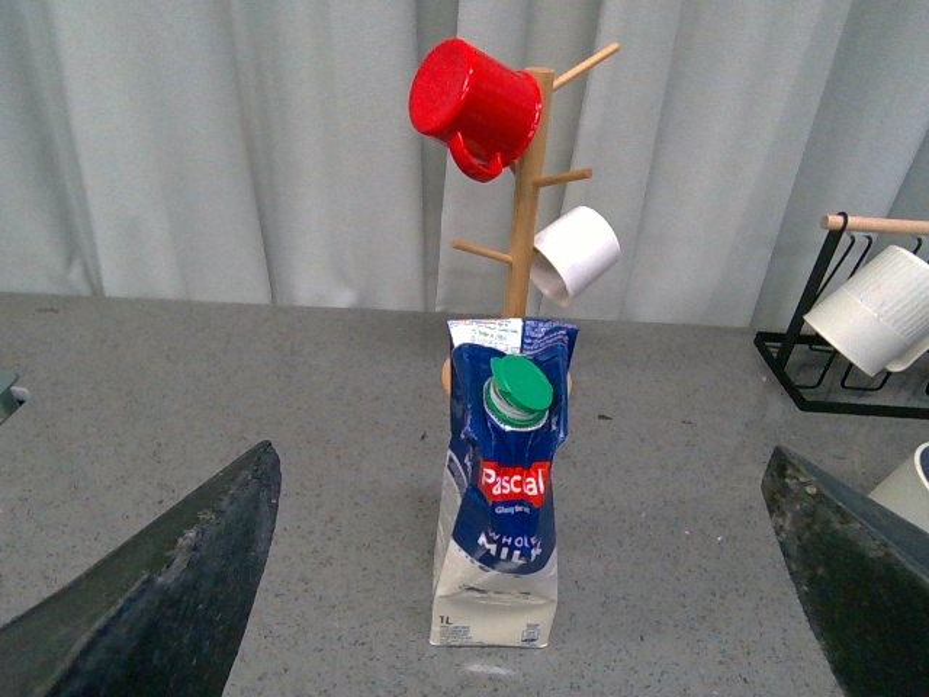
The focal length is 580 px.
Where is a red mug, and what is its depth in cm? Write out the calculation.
Pixel: (479, 105)
Opposite edges: (412, 81), (530, 140)
Apparent size = √((530 − 412)² + (140 − 81)²) = 132 px
Physical size ≈ 9.3 cm
Depth = focal length × physical size ÷ apparent size = 580 × 9.3 ÷ 132 = 40.9 cm
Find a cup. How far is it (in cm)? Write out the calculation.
Pixel: (876, 315)
Opposite edges: (853, 276), (919, 355)
Apparent size = √((919 − 853)² + (355 − 276)²) = 103 px
Physical size ≈ 9.5 cm
Depth = focal length × physical size ÷ apparent size = 580 × 9.5 ÷ 103 = 53.5 cm
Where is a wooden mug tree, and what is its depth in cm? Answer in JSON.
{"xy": [530, 166], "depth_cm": 45.4}
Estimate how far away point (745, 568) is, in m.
0.42
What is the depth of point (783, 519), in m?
0.09
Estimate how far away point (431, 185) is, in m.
0.63
